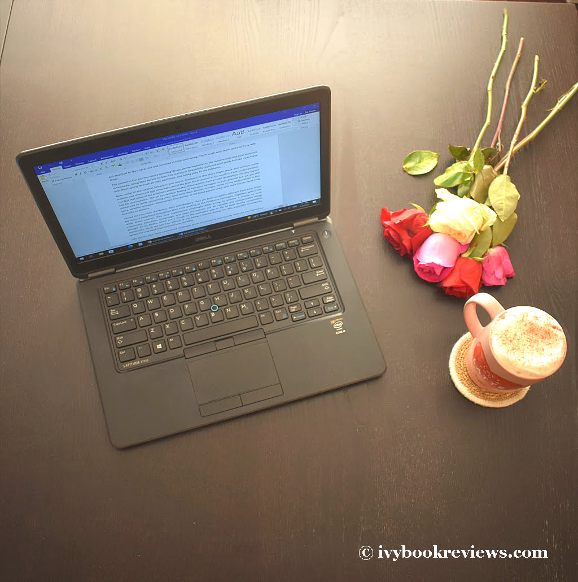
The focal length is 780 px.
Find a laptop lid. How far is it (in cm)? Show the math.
Location: (184, 181)
Opposite edges: (42, 213), (328, 146)
Span in the image = √((328 − 42)² + (213 − 146)²) = 294 px
True span ≈ 34.0 cm
Depth = focal length × true span / span in the image = 780 × 34.0 / 294 = 90.2 cm
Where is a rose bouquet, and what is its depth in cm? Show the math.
Location: (471, 208)
Opposite edges: (434, 282), (522, 40)
Span in the image = √((522 − 434)² + (282 − 40)²) = 258 px
True span ≈ 32.2 cm
Depth = focal length × true span / span in the image = 780 × 32.2 / 258 = 97.3 cm
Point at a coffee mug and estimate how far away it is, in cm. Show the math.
Location: (511, 345)
Opposite edges: (468, 329), (563, 360)
Span in the image = √((563 − 468)² + (360 − 329)²) = 100 px
True span ≈ 10.8 cm
Depth = focal length × true span / span in the image = 780 × 10.8 / 100 = 84.2 cm
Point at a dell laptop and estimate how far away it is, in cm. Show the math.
Location: (205, 264)
Opposite edges: (150, 124), (266, 406)
Span in the image = √((266 − 150)² + (406 − 124)²) = 305 px
True span ≈ 36.8 cm
Depth = focal length × true span / span in the image = 780 × 36.8 / 305 = 94.1 cm
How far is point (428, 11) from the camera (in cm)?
119.4
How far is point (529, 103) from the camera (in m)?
1.12
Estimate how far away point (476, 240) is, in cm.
96.8
